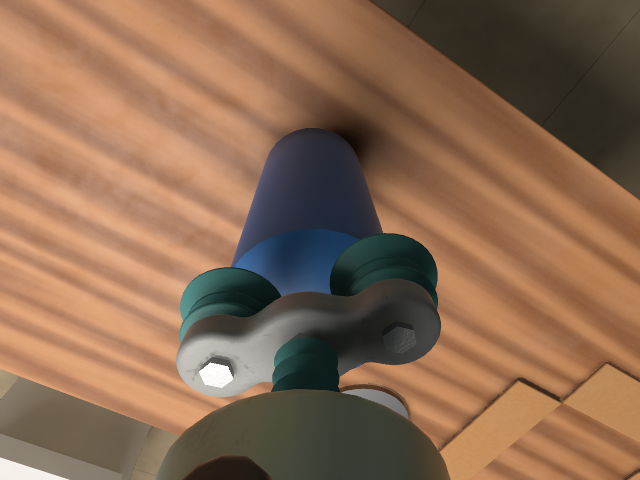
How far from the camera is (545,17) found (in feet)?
3.37

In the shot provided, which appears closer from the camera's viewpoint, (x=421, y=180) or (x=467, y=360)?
(x=421, y=180)

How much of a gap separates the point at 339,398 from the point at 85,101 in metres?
0.31

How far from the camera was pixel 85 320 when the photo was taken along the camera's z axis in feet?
1.25

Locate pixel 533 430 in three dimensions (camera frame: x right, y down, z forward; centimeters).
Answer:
(22.9, 20.5, 45.8)

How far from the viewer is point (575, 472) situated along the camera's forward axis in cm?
49.2

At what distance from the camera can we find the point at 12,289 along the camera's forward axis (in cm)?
36.6

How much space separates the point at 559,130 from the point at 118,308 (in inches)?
46.78

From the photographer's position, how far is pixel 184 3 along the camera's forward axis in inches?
10.65

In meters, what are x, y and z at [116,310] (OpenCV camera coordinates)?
(-0.180, 0.062, 0.378)

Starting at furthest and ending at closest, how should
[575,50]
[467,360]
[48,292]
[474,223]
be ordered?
1. [575,50]
2. [467,360]
3. [48,292]
4. [474,223]

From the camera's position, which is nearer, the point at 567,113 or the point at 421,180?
the point at 421,180

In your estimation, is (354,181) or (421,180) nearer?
(354,181)

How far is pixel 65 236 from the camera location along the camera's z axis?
1.127 feet

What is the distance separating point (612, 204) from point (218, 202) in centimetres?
31.1

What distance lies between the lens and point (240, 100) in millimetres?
298

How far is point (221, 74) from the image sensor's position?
290mm

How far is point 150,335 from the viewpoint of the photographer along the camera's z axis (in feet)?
1.28

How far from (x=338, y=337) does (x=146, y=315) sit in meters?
0.32

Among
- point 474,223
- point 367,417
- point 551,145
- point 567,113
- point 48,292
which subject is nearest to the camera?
point 367,417

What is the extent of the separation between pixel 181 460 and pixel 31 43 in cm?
31.9

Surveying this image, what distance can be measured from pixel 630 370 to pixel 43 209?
55.1cm

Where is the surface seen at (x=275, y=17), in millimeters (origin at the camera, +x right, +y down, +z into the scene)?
(-29, -143, 275)
